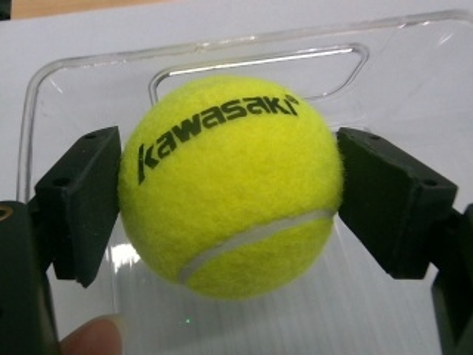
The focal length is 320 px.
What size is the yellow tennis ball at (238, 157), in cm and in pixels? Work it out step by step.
Actual span ≈ 5.3 cm
Endpoints: (196, 291), (262, 81)
Span in the image = sqrt((262 - 196)^2 + (291 - 81)^2) = 220 px
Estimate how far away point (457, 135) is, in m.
0.178
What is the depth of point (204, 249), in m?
0.067
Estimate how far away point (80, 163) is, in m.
0.076
